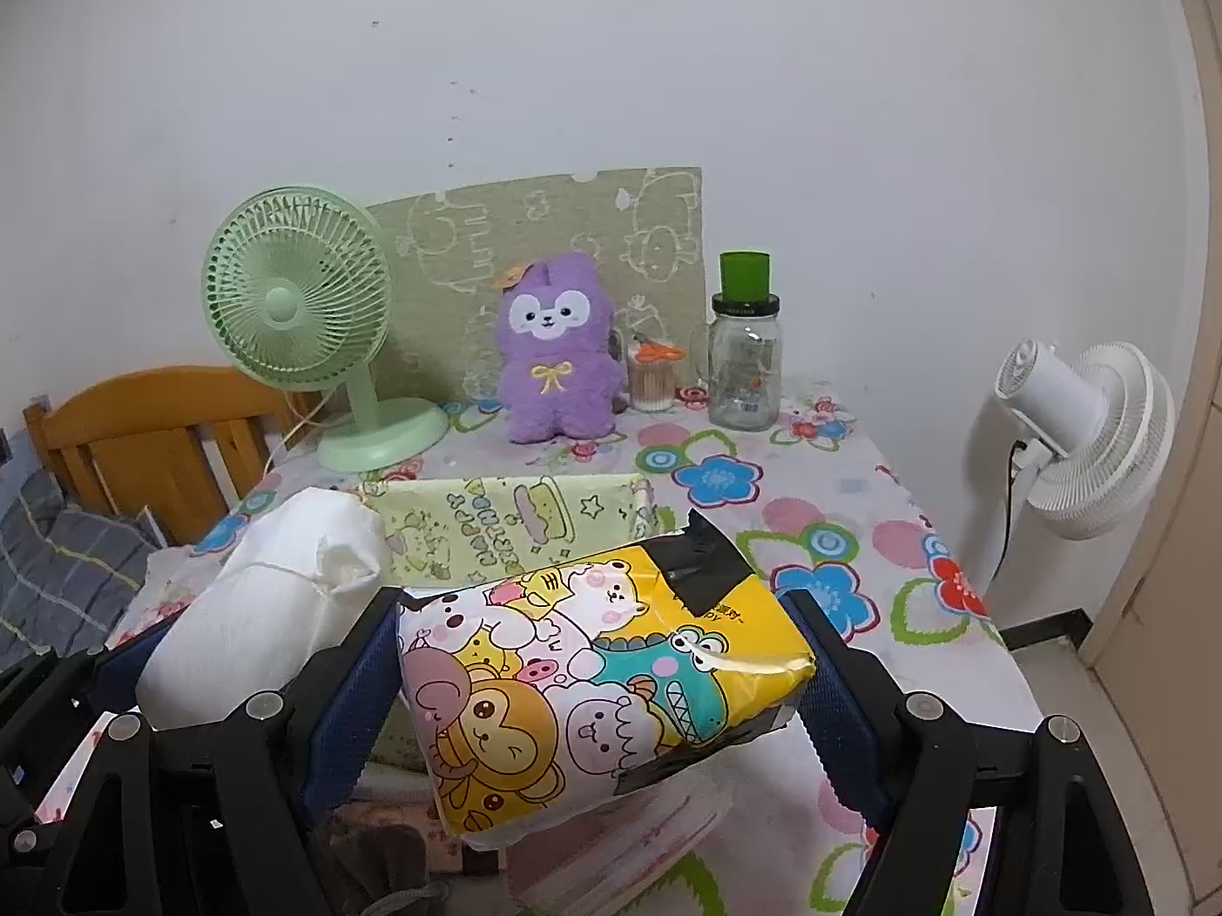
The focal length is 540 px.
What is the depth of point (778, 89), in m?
0.510
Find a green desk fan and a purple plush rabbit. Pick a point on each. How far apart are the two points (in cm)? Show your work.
Green desk fan: at (295, 279), depth ≈ 42.7 cm
Purple plush rabbit: at (562, 381), depth ≈ 56.2 cm
Gap across the image ≈ 26.0 cm
Depth gap = 56.2 - 42.7 = 13.5 cm
Total distance = sqrt(gap across the image^2 + depth gap^2) = sqrt(26.0^2 + 13.5^2) = 29.3 cm
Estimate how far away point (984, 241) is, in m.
0.563
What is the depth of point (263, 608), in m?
0.116
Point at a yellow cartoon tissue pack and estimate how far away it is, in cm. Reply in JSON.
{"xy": [562, 688], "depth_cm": 8.6}
